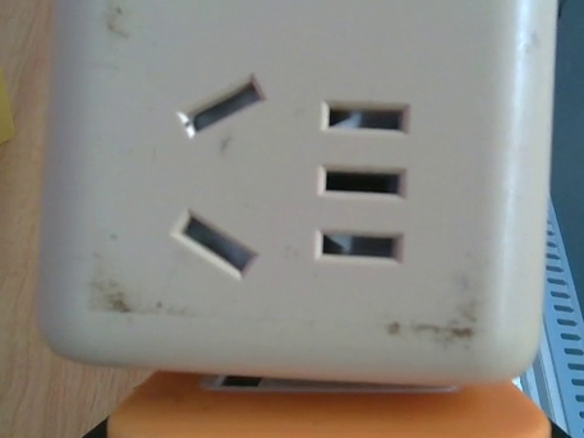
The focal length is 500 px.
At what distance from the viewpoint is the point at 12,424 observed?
9.07 inches

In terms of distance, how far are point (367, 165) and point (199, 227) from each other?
0.059 ft

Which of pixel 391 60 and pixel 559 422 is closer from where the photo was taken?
pixel 391 60

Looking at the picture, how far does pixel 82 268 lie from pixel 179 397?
0.020 m

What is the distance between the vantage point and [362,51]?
1.96 inches

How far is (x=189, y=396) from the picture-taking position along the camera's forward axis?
6.2 centimetres

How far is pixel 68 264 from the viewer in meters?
0.053

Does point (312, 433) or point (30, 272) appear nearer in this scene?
point (312, 433)

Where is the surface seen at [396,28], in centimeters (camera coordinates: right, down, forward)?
(1.1, -1.9, 4.9)

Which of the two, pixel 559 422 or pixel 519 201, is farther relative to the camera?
pixel 559 422

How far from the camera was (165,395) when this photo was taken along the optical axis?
0.063 metres

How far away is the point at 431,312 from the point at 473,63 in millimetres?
25

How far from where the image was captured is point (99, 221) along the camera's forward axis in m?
0.052

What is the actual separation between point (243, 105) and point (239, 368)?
2.7cm

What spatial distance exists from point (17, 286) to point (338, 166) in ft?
0.837

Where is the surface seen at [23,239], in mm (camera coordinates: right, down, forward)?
(-140, 11, 270)

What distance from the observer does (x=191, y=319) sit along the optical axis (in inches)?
2.00

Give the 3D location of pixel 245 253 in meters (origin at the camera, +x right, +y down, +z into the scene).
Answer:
(-0.005, 0.003, 0.051)

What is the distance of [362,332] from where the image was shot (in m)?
0.048

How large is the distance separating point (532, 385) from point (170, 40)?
0.349m

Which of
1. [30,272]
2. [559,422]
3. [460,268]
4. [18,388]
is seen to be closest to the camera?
[460,268]

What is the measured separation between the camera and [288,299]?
0.049 m

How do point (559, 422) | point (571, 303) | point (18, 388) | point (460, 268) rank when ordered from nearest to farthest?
point (460, 268)
point (18, 388)
point (559, 422)
point (571, 303)
